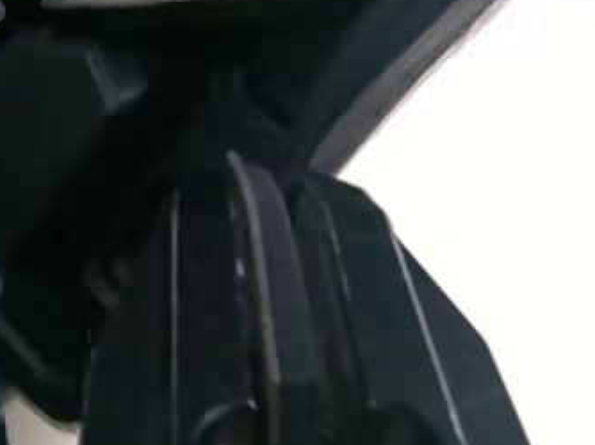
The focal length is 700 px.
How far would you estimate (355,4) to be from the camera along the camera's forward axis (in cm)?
9.2

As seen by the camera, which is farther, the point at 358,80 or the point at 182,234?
the point at 358,80

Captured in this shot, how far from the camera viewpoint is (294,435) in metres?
0.060

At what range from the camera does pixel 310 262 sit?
0.071 meters

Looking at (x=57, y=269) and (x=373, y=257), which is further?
(x=57, y=269)

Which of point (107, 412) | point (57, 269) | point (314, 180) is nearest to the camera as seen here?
point (107, 412)

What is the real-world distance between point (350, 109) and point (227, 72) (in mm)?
19

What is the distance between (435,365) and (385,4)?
4.9 cm

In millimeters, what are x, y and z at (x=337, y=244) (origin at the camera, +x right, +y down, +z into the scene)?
(4, 2, 70)

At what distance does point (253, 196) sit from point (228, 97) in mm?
29

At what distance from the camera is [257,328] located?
0.063 metres

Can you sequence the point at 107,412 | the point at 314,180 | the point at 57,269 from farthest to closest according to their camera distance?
1. the point at 57,269
2. the point at 314,180
3. the point at 107,412

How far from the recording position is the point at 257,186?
0.253 ft

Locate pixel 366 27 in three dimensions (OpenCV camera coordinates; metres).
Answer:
(0.009, -0.025, 0.092)

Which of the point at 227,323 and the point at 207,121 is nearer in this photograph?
the point at 227,323

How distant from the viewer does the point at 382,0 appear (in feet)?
0.297

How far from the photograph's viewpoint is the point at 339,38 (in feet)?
0.305

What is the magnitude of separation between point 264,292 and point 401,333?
13mm

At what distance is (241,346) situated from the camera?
6.2cm

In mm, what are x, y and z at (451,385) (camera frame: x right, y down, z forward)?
(13, 14, 63)

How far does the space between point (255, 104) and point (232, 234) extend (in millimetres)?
30

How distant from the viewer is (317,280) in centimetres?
6.9

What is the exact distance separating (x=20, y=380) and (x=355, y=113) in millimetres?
73
